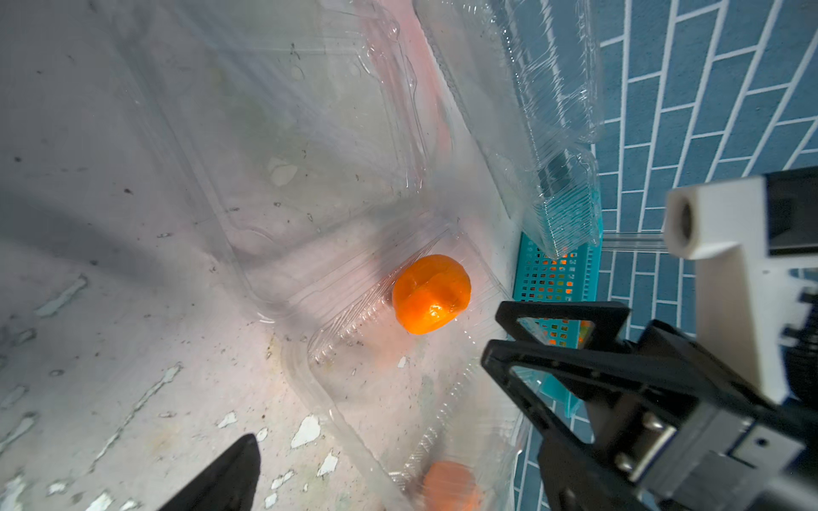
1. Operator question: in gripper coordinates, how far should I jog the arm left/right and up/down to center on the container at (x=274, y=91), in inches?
left by 2.6 / up by 3.9
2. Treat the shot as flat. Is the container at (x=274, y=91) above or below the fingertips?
above
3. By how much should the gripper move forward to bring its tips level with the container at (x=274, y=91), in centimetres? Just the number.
11.1
